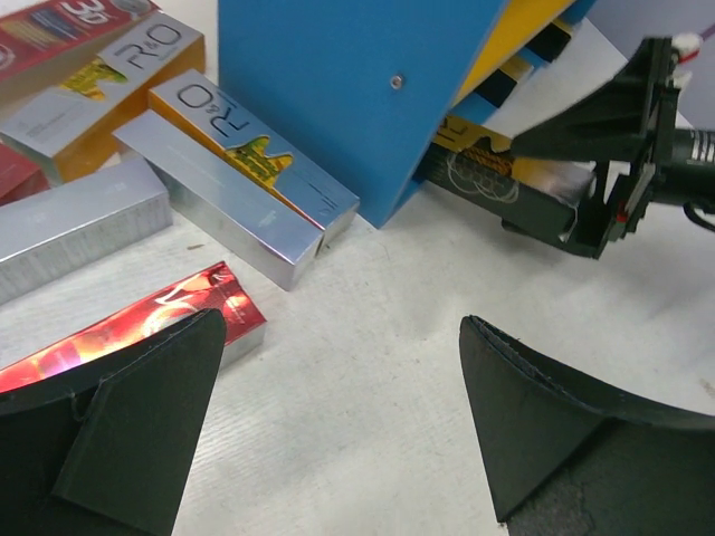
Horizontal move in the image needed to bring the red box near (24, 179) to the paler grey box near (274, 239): right.
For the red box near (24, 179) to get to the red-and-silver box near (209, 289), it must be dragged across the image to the right.
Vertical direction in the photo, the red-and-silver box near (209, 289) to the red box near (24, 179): up.
